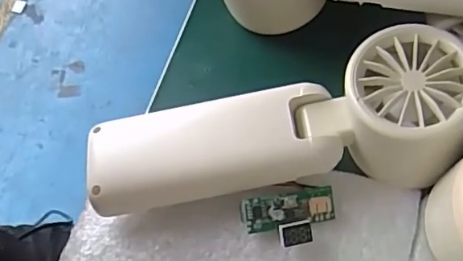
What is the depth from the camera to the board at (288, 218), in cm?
23.0
